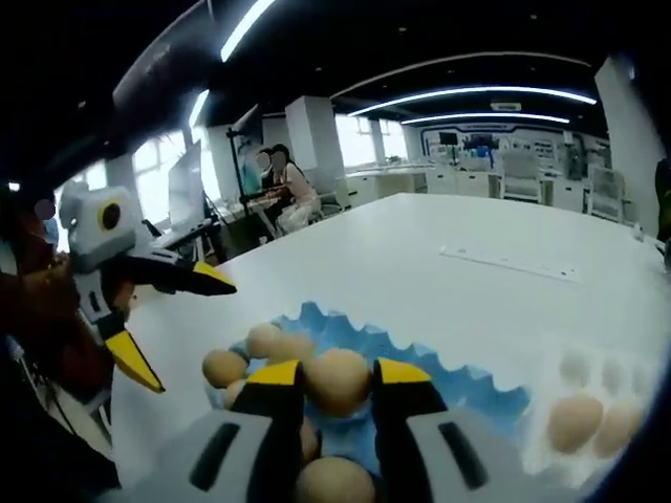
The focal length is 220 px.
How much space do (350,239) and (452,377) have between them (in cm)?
42.6

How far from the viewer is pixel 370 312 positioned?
26.7 centimetres

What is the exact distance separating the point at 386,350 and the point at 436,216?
0.518 m

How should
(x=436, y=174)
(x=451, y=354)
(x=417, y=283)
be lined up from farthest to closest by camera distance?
(x=436, y=174) > (x=417, y=283) > (x=451, y=354)

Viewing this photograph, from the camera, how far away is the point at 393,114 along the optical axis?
17.299 ft

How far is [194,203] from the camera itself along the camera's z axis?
532 mm

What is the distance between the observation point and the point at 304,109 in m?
3.571

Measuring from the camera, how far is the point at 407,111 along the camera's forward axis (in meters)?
5.136

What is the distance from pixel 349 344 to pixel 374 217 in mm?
537

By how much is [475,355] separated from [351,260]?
0.287 metres

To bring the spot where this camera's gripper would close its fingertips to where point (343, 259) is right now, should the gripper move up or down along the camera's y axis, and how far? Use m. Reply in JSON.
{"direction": "up", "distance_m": 0.055}

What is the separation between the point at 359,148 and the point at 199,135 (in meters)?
3.970

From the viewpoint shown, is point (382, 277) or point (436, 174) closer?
point (382, 277)

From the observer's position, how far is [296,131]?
12.984ft

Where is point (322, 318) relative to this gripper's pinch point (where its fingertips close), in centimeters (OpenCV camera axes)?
(-2.9, 0.8, 10.4)

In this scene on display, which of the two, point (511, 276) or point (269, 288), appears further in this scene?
point (269, 288)

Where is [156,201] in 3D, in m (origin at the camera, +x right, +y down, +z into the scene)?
(-3.402, -1.078, 2.982)

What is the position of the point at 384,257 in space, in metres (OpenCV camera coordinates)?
(0.086, -0.004, 0.406)

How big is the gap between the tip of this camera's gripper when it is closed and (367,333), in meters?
0.058

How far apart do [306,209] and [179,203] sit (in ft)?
5.038

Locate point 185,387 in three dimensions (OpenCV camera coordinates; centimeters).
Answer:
(-17.7, 14.8, 17.7)

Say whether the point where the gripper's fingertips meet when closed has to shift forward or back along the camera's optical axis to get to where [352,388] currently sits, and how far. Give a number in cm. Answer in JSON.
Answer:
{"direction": "back", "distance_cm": 3.2}

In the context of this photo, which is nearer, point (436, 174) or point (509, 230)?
point (509, 230)

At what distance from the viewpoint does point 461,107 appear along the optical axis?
13.996 feet

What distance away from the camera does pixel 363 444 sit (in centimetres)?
9.9

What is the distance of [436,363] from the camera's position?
14.2 cm

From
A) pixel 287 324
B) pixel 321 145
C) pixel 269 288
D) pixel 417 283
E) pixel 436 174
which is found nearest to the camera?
pixel 287 324
